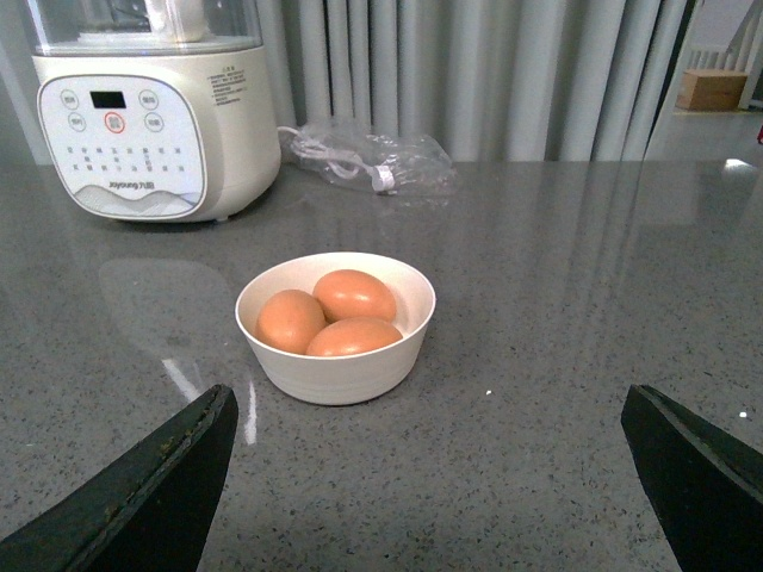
Prompt: Identify whether the top egg located at (346,292) is left or right of the gripper in the image.
Response: left

Prompt: For alignment with the white kitchen appliance located at (155,104), how should the TCP move sideways and vertically in the tool frame? Roughly is fine.
Response: 205 millimeters left, then 7 millimeters up

Prompt: How far apart sideways are the gripper tips and the white bowl located at (342,380), and in what direction? Roughly is fine.
Response: 29 millimeters left

Prompt: If we only count the gripper's forward direction, how far is the white kitchen appliance located at (155,104) from the fingertips? Roughly is fine.
Response: 356 millimeters

Prompt: Question for the scene: gripper goes 70 millimeters ahead in its facing direction — is the white bowl located at (342,380) still beyond it?
Response: yes

